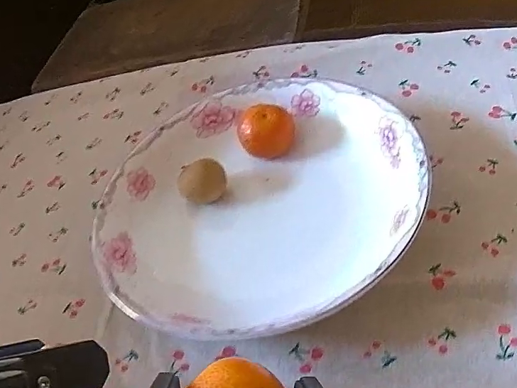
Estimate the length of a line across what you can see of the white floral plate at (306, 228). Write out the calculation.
Real span ≈ 18.2 cm
Edge pixels: (96, 266), (425, 153)
Span in the image = sqrt((425 - 96)^2 + (266 - 153)^2) = 348 px
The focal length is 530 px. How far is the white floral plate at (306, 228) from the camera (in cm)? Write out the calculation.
Depth = focal length * real span / span in the image = 530 * 18.2 / 348 = 27.7 cm
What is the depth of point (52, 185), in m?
0.39
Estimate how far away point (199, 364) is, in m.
0.26
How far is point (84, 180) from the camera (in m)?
0.38
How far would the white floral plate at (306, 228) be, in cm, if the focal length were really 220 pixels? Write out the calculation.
Depth = focal length * real span / span in the image = 220 * 18.2 / 348 = 11.5 cm
